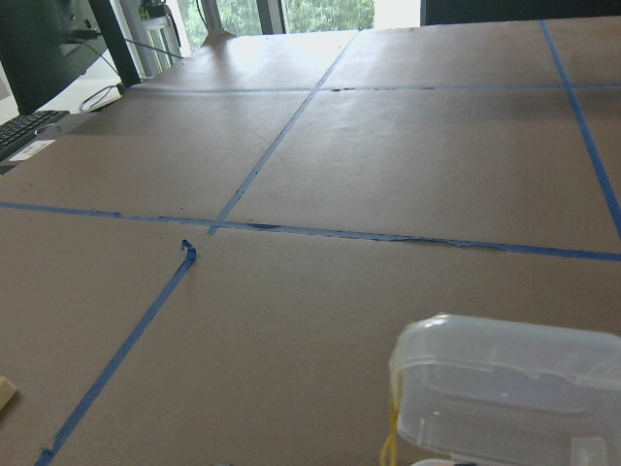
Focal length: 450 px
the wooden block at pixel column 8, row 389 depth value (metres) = 0.348
